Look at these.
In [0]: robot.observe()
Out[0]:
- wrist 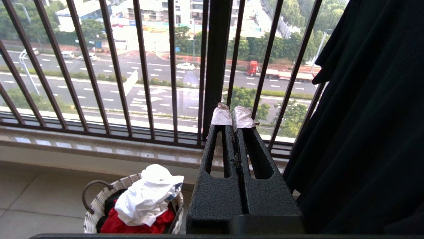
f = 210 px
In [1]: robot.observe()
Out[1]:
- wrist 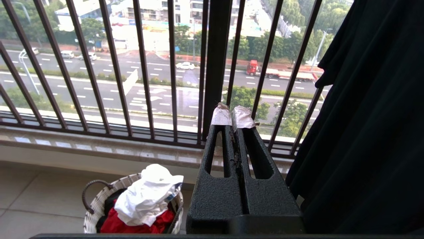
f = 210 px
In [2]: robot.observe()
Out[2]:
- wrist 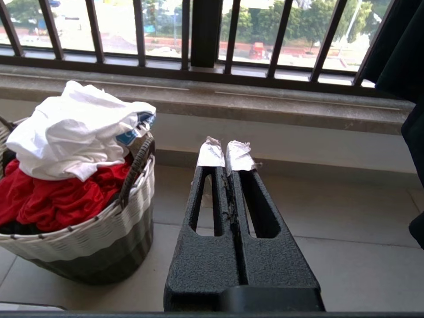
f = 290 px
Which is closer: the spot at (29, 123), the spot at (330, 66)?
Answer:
spot at (29, 123)
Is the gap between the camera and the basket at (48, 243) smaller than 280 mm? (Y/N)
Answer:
N
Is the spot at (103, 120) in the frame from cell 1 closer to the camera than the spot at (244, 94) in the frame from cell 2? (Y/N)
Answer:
N
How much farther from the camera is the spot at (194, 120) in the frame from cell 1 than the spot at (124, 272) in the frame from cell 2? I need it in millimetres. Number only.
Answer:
445
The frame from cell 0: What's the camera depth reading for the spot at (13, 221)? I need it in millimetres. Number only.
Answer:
1165
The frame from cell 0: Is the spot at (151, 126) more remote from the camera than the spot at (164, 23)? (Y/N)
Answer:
Y
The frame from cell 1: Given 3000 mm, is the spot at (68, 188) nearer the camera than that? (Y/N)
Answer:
Y
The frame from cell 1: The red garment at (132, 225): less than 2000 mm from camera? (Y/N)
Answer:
Y
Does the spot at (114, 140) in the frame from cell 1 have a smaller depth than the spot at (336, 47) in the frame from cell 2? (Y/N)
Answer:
N
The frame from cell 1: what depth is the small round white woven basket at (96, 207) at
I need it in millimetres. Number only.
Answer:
905
